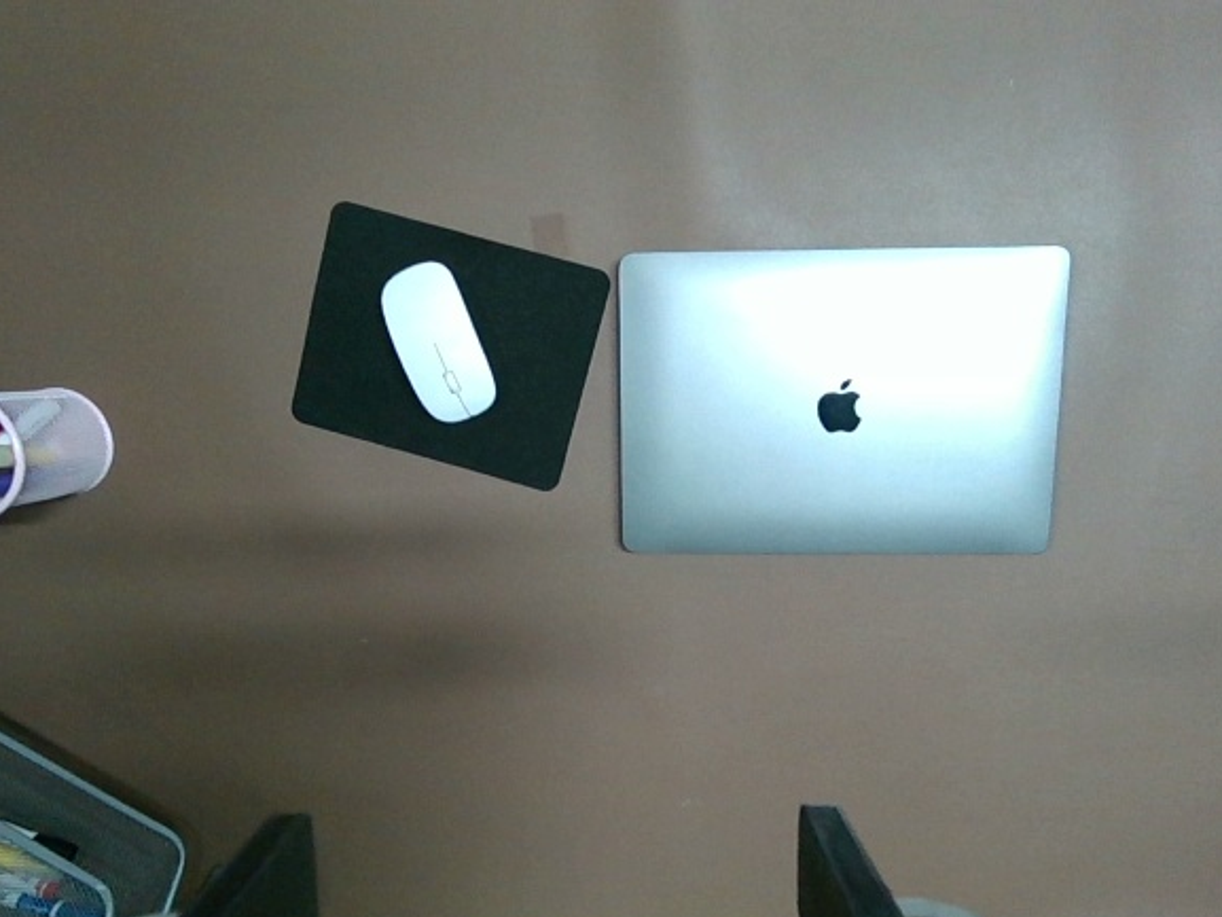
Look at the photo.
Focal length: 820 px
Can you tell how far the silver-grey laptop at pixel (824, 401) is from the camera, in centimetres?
About 57.2 centimetres
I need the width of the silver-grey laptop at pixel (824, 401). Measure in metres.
About 0.209 metres
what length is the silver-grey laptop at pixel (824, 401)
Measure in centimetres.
About 30.1 centimetres
